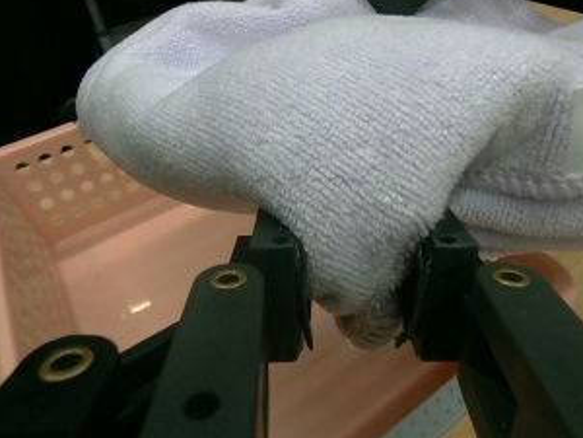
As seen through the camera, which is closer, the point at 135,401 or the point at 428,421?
the point at 135,401

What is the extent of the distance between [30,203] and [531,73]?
33.0 cm

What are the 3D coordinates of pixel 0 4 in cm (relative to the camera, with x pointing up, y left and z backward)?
(73.9, 100.1, -151.4)

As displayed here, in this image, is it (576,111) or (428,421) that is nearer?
(576,111)

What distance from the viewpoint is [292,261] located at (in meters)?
0.080

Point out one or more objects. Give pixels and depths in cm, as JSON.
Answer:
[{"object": "towel", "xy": [362, 145], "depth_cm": 8.4}, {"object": "basket", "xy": [51, 242], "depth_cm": 33.1}]

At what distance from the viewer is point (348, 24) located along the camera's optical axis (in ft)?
0.315

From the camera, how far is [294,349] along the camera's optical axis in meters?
0.085

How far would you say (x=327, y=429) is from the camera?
0.216m

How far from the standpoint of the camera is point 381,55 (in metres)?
0.089

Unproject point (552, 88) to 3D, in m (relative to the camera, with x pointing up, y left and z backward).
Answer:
(0.028, -0.055, -0.086)

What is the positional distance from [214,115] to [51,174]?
26.9cm

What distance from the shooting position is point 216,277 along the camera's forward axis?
7.5 cm

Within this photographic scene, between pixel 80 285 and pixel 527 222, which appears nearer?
pixel 527 222

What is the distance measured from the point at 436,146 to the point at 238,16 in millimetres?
78

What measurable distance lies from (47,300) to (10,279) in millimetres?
43

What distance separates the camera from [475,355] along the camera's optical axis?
0.075m

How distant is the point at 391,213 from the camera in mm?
83
